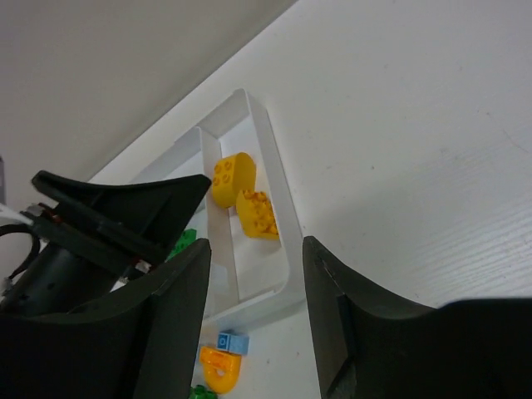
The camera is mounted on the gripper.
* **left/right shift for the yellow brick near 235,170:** left 2.9 centimetres
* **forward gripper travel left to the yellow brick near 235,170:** 18.0 centimetres
